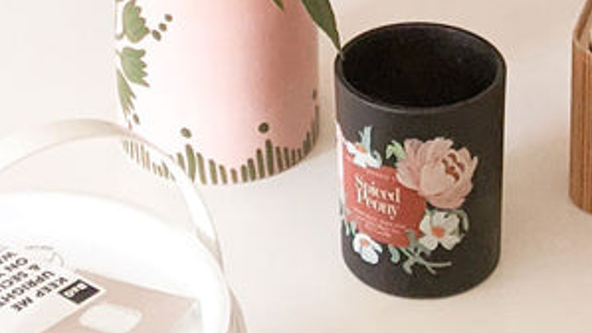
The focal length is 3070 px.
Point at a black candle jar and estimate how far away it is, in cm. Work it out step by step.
Location: (420, 157)
Edge pixels: (416, 22), (422, 296)
Span in pixels = √((422 − 416)² + (296 − 22)²) = 274 px
Real span ≈ 12.6 cm
Depth = focal length × real span ÷ span in pixels = 3070 × 12.6 ÷ 274 = 141.2 cm
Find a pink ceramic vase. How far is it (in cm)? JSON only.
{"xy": [210, 28], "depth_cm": 150.1}
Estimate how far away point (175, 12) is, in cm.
150.2
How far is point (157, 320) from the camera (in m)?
1.218
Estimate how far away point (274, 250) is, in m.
1.474
